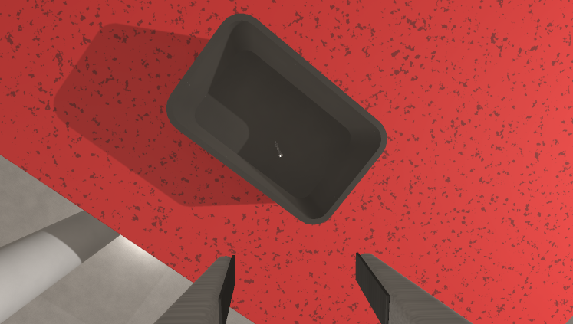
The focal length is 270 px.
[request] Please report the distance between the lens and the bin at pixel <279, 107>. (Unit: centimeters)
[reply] Approximately 30.8 cm.
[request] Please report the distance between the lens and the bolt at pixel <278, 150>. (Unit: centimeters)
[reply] Approximately 30.9 cm.
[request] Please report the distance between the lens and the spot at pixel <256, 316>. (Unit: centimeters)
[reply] Approximately 33.4 cm.
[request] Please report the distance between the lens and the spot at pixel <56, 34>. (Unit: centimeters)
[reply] Approximately 27.8 cm.
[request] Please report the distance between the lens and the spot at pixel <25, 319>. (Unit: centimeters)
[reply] Approximately 122.1 cm.
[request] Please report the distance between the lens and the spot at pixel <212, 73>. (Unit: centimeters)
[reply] Approximately 26.4 cm.
